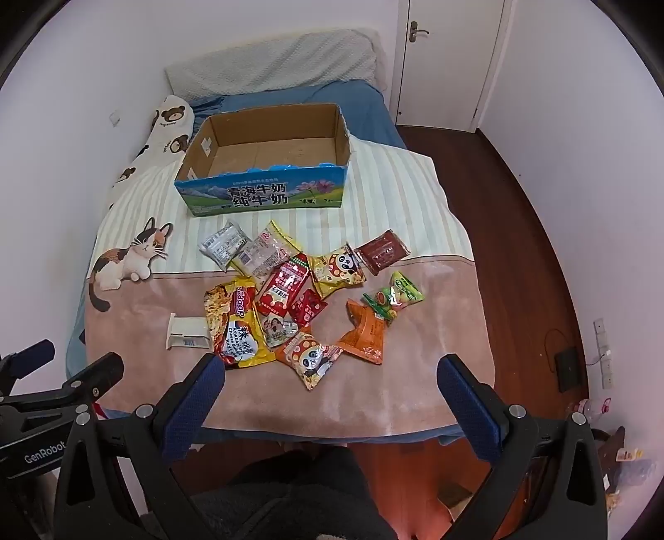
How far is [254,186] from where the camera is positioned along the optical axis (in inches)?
16.68

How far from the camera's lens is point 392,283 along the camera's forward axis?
46.4 cm

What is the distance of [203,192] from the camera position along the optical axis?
42.1 centimetres

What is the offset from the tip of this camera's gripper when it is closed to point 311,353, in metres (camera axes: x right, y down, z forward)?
(-0.031, 0.075, 0.257)

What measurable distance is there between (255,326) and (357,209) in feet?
1.009

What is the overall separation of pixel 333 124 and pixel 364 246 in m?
0.324

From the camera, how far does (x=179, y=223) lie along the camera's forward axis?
1.593ft

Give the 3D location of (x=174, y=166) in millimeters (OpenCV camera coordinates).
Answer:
(-419, -308, 541)

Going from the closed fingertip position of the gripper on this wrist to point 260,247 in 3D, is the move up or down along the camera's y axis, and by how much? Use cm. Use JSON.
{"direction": "up", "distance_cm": 9.9}

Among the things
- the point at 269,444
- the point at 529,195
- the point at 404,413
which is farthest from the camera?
the point at 529,195

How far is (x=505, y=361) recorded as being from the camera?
42.02 inches

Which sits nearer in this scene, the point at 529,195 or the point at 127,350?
the point at 127,350

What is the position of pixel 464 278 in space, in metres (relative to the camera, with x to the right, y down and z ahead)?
(0.275, -0.007, 0.477)

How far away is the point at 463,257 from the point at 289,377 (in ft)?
1.384

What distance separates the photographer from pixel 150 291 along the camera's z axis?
44.5 cm

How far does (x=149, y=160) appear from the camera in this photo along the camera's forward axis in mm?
1002

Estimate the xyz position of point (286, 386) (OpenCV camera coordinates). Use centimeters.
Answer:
(-7.3, 17.4, 39.4)

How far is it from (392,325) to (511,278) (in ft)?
4.196

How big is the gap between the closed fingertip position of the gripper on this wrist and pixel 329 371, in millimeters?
290

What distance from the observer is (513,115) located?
1281 mm

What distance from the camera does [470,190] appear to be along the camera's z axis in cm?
152.2

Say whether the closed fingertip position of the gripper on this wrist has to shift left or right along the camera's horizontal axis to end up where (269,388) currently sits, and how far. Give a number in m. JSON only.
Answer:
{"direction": "left", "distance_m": 0.102}

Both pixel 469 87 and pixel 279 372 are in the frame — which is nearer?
pixel 279 372

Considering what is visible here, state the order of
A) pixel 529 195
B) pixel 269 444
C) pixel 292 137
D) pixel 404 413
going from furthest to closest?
pixel 529 195
pixel 269 444
pixel 292 137
pixel 404 413

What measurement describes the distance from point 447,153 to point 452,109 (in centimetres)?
48.7

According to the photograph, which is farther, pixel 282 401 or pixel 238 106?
pixel 238 106

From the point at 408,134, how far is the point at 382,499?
241.7 cm
